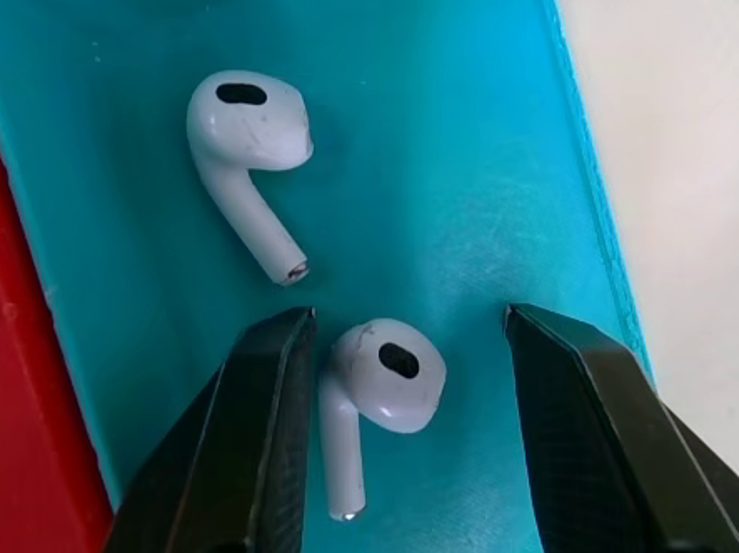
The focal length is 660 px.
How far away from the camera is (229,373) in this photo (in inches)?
2.85

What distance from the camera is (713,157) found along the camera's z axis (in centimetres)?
11.0

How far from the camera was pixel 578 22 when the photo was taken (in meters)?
0.10

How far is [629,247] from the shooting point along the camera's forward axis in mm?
109

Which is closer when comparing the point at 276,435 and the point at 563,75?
the point at 276,435

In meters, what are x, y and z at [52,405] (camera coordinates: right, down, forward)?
(-0.041, 0.017, 0.085)

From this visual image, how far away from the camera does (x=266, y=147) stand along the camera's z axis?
0.308 feet

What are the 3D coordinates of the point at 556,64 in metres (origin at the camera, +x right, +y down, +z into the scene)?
(0.030, -0.034, 0.104)

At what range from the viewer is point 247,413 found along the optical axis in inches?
2.67

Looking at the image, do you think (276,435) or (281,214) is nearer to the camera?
(276,435)

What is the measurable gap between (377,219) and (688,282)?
0.179 ft

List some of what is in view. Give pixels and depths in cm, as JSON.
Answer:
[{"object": "tray", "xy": [512, 115], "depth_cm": 10.4}, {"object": "earbud", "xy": [382, 378], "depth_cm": 9.7}]

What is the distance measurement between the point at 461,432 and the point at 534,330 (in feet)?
0.08

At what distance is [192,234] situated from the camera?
0.337 ft

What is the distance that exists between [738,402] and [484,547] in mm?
52

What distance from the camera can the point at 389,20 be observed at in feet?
0.34

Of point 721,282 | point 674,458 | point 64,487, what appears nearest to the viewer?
point 674,458

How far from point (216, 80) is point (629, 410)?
0.226 ft
